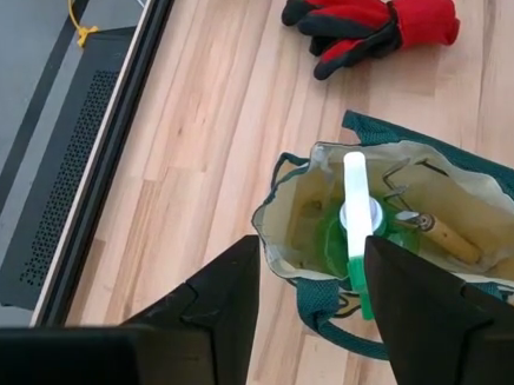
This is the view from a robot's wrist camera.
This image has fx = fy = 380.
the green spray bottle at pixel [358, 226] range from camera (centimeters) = 20
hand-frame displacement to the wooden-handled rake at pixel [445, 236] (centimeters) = 10 to the right, 6 down, 13 forward
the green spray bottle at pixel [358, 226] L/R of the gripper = right
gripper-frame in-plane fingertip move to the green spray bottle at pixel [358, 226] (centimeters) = 3 to the right, 3 down
